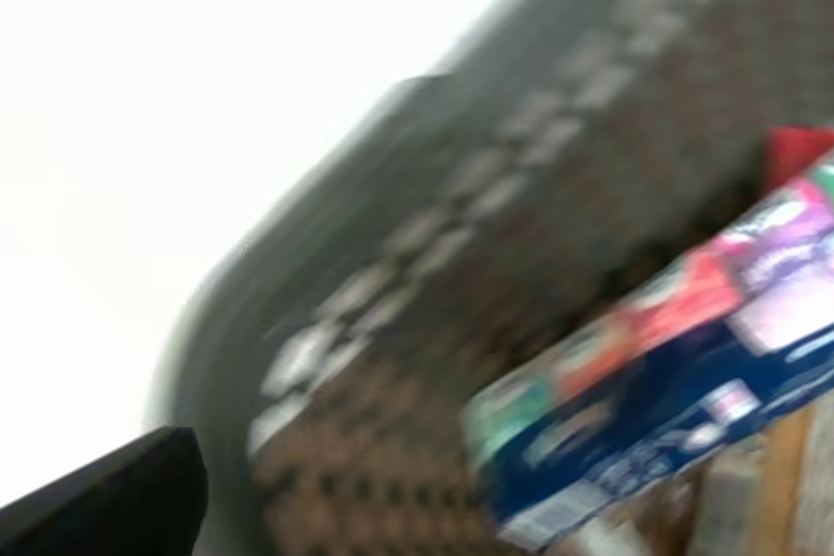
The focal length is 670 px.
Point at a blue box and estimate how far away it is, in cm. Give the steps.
Pixel: (757, 323)
Edge pixels: (691, 250), (787, 412)
Size in pixels = √((787 - 691)² + (412 - 250)²) = 188 px
True size ≈ 8.6 cm
Distance = focal length × true size / size in pixels = 670 × 8.6 / 188 = 30.6 cm
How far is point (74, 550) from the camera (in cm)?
7.1
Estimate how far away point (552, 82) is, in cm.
30.2
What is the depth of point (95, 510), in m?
0.074
